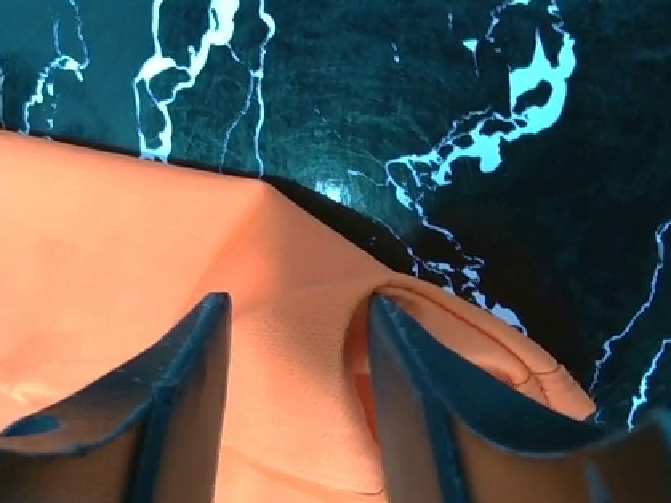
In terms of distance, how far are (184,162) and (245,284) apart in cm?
5.7

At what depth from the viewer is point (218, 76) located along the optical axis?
0.700 ft

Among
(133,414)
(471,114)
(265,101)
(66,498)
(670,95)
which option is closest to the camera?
(66,498)

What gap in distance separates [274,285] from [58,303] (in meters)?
0.125

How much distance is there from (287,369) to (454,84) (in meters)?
0.095

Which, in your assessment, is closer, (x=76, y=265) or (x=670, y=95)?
(x=670, y=95)

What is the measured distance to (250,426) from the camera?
18.6 cm

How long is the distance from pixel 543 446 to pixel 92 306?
0.223 meters

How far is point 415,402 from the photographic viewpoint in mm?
88

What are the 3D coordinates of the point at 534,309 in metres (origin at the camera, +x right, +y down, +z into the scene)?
(0.058, 0.017, 0.187)

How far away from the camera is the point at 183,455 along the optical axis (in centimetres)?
9.0

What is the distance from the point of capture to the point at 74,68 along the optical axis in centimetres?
24.0

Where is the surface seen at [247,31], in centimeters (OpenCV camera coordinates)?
(-2.9, -7.4, 20.5)

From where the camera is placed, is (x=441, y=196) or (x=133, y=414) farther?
(x=441, y=196)

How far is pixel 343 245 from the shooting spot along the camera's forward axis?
0.189 metres

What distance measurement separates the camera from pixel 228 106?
21.4 centimetres

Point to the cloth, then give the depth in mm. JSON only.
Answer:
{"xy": [26, 218], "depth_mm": 259}

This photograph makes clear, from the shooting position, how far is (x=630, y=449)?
38 mm
